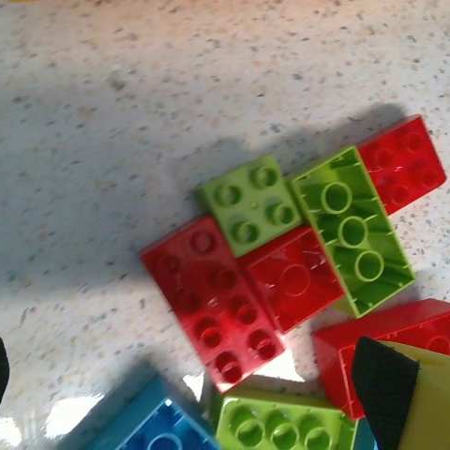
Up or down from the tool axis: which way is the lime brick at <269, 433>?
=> Down
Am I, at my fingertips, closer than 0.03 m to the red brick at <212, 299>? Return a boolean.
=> False
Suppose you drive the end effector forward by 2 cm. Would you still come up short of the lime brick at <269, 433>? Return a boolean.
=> True
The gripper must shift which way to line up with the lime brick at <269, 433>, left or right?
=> Right
